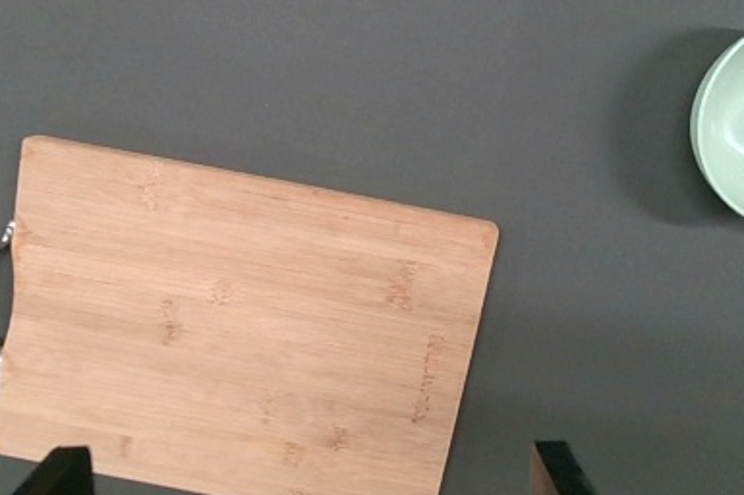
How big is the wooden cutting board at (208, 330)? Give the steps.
True size ~ 32.6 cm
Edge pixels: (13, 293), (465, 380)
Size in the image = sqrt((465 - 13)**2 + (380 - 293)**2) = 460 px
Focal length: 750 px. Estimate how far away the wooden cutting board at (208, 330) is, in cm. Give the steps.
Depth = focal length * true size / size in the image = 750 * 32.6 / 460 = 53.2 cm
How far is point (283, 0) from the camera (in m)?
0.499
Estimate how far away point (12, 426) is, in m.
0.546
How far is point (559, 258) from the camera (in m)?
0.526
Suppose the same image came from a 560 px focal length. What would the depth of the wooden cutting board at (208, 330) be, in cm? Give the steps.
Depth = focal length * true size / size in the image = 560 * 32.6 / 460 = 39.7 cm
